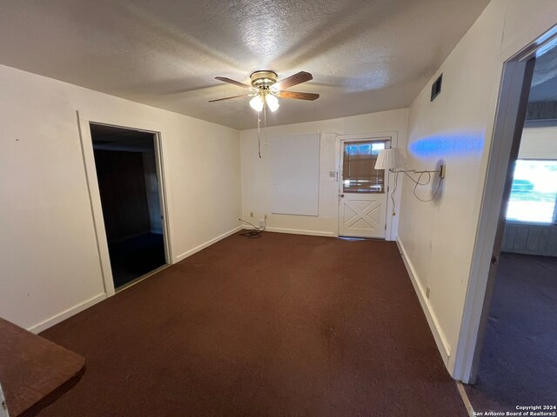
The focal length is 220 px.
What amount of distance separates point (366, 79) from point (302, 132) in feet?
7.26

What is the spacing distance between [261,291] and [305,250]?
145cm

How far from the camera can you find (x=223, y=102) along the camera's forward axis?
2.88 m

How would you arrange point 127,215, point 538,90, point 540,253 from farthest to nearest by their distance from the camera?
point 127,215 > point 540,253 > point 538,90

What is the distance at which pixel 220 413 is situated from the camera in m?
1.33

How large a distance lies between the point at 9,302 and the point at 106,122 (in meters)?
1.91

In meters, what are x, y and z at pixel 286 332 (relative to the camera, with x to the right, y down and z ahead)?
(0.07, 1.12, 1.98)

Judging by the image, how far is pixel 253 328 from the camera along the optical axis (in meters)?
2.03

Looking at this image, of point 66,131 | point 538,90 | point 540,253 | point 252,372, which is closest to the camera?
point 252,372

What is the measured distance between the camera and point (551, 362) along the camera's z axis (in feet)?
5.27

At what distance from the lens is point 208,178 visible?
13.5 ft

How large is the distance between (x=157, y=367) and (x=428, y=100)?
3.61 meters

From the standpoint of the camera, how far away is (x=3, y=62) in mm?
1697

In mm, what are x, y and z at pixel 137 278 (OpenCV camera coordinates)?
(-1909, 952, 2984)

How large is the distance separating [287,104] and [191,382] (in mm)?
3233

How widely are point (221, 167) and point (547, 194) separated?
5437 millimetres

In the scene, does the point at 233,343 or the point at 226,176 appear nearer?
the point at 233,343

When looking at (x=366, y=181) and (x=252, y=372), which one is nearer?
(x=252, y=372)

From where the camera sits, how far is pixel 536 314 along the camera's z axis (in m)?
2.12

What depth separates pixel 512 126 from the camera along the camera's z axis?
1133 millimetres

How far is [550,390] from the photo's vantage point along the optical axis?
4.63 feet

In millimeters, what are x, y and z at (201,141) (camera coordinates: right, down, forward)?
(-1358, -1189, 3873)

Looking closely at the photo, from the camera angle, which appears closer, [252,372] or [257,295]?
[252,372]
